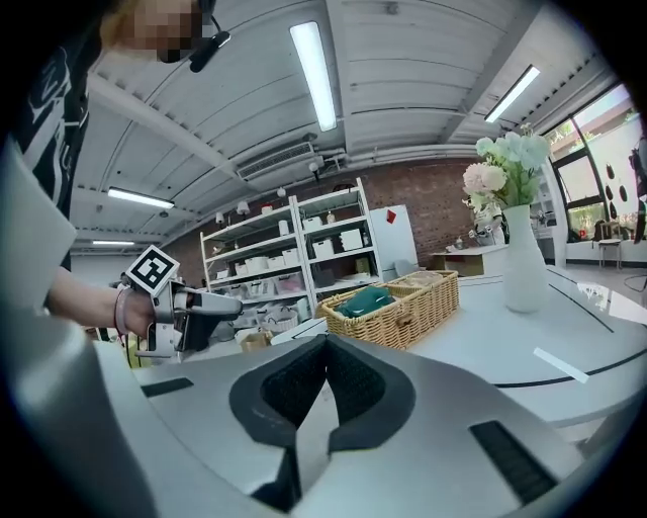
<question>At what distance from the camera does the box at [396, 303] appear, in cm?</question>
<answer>Roughly 22.3 cm from the viewpoint.</answer>
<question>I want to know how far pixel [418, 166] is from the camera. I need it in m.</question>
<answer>Its depth is about 2.402 m.</answer>
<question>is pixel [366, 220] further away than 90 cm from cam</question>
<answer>Yes</answer>
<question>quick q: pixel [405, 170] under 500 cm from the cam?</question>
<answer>Yes</answer>
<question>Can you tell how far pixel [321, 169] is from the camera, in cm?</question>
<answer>I'd say 257.0 cm.</answer>
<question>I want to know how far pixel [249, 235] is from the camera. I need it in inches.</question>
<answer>113.9 in.</answer>
